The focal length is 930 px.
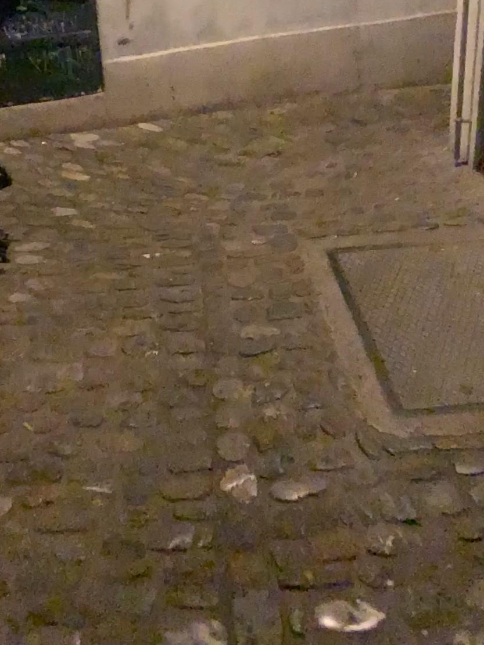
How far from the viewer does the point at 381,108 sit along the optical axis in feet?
14.6

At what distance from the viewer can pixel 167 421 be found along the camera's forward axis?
2.23m

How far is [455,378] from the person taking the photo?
230 cm

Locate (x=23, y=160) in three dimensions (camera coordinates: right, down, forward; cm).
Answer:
(-88, -65, 370)

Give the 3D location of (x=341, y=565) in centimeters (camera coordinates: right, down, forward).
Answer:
(19, 46, 182)

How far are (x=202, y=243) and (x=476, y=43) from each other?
1296 mm

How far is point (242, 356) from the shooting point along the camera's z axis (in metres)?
2.46

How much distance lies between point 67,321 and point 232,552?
0.99 meters

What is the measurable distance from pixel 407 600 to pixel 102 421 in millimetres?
832

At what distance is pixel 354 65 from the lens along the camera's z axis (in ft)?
15.2

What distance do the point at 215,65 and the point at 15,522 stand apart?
9.46ft

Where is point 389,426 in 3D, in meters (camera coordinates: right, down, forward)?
(0.34, 0.24, 2.17)

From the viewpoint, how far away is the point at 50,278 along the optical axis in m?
2.83

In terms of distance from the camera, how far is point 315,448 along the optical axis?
2119 millimetres

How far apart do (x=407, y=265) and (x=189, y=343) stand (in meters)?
0.74

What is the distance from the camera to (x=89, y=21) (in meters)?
3.85

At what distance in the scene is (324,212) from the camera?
3.23 meters
